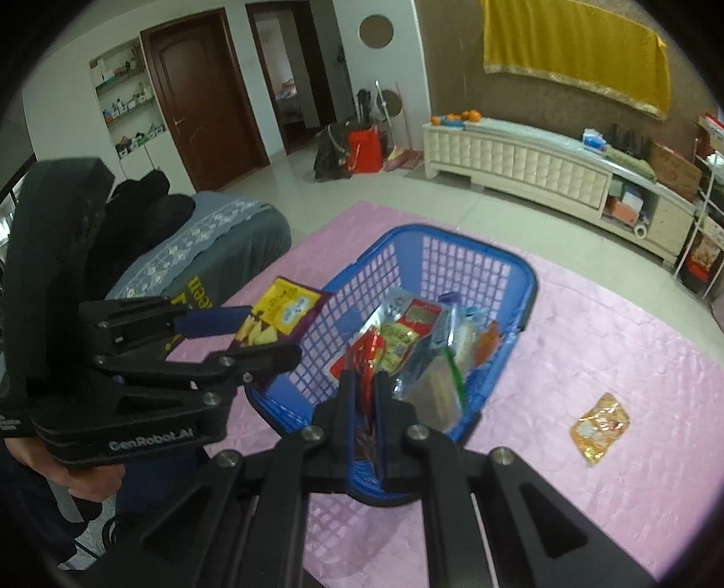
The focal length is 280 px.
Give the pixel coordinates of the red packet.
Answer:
(362, 362)

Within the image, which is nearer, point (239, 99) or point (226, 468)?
point (226, 468)

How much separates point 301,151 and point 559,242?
2.62 metres

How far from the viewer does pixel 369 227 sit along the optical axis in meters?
0.55

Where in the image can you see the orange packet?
(600, 428)

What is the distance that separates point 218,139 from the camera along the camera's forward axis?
195.8 cm

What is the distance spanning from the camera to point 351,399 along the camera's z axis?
0.10 meters

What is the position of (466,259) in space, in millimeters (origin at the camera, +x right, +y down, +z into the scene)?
(113, -52, 288)

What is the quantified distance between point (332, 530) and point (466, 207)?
145.4 centimetres

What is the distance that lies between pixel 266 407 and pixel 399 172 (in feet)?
6.18

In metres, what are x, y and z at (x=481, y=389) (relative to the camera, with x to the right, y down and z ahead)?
(0.082, 0.057, 0.176)

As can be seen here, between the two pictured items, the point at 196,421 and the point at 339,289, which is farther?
the point at 339,289

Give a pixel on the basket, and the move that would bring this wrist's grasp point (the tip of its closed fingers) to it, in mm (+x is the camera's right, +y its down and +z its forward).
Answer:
(453, 235), offset (98, -115, 160)

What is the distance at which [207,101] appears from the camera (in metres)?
1.67

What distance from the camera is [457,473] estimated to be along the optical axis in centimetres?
6.0

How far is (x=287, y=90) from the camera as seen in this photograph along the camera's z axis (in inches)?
112.20

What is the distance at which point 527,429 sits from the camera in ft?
0.81

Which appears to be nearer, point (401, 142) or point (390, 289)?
point (390, 289)

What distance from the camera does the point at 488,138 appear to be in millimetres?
1151

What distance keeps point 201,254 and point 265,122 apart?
2390 mm
